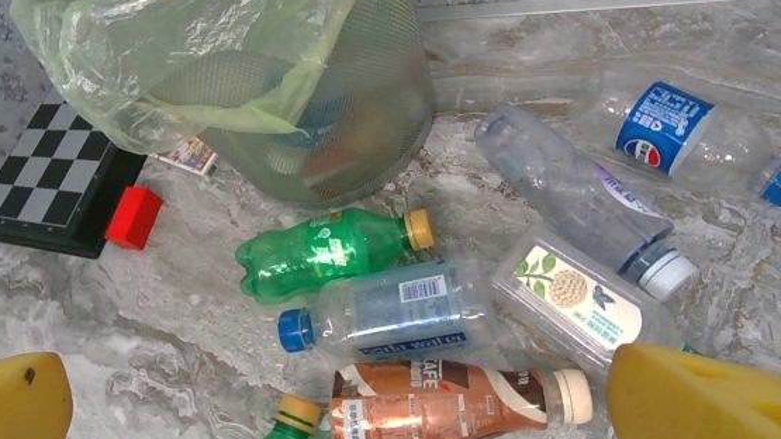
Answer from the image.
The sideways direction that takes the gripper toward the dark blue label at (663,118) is right.
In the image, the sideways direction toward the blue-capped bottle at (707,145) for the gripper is right.
